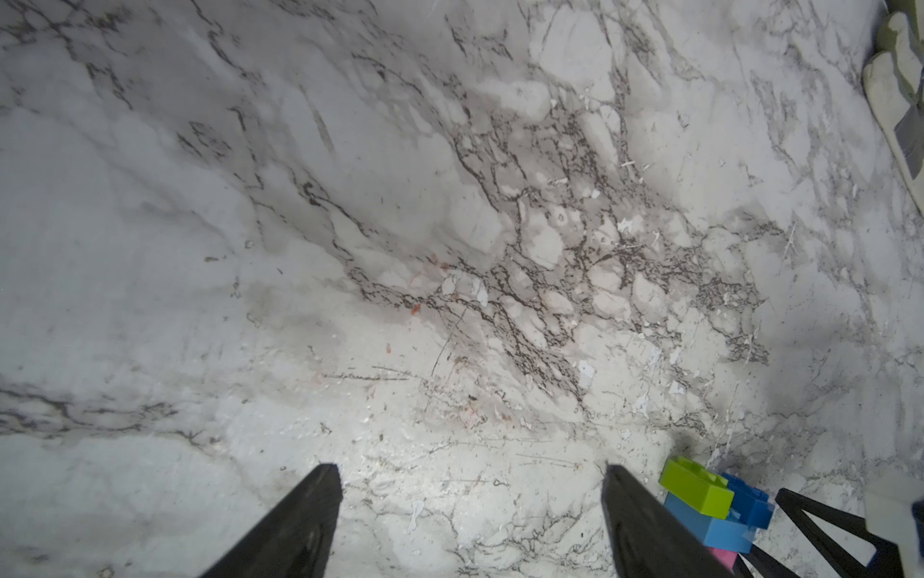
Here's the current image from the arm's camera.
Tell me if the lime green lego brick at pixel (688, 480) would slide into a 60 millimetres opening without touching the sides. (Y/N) Y.
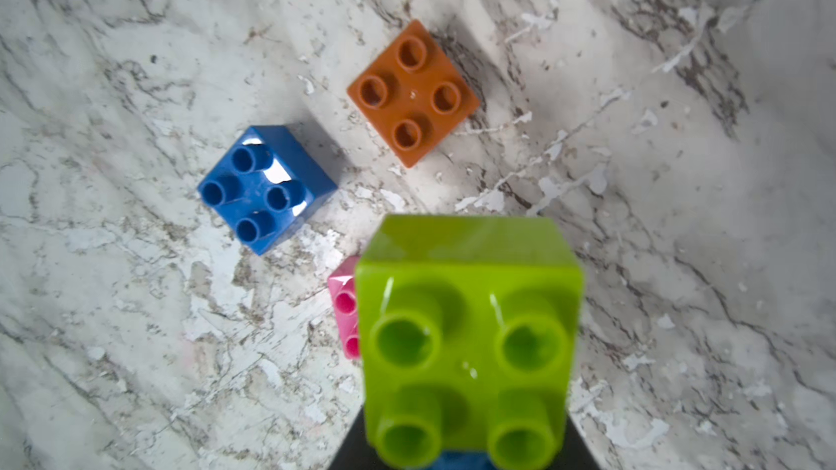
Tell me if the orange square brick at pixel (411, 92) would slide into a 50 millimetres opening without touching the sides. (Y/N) Y.
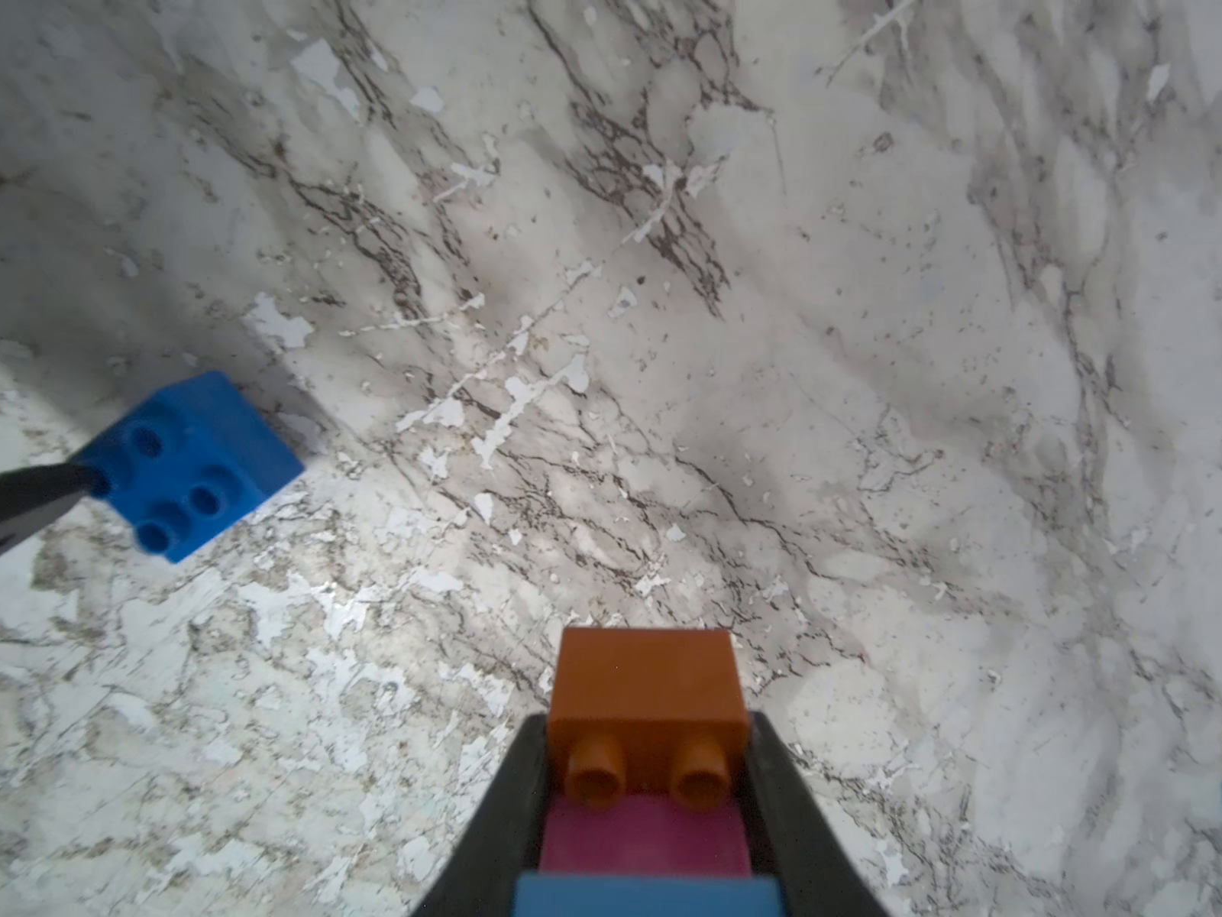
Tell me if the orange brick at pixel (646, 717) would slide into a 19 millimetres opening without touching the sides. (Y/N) N.
